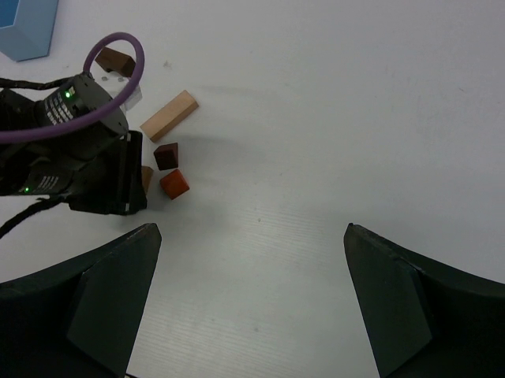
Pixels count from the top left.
Q1. Between saying the tan bar is on the photo's right and saying it is on the photo's left, which is the mistake, the second or the first?
A1. The first

Q2. Suppose a toy car drives from the tan bar straight to the photo's left side. Does it have to cross the middle of the photo?
A2. No

Q3. The orange block seen at (174, 183) would end up on which side, left or right, if the picture were turned through 180°?
A3. Right

Q4. Ranking the objects by how close they appear to the image's bottom edge, closest first, does the tan bar rank above the orange block seen at (174, 183)?
A4. No

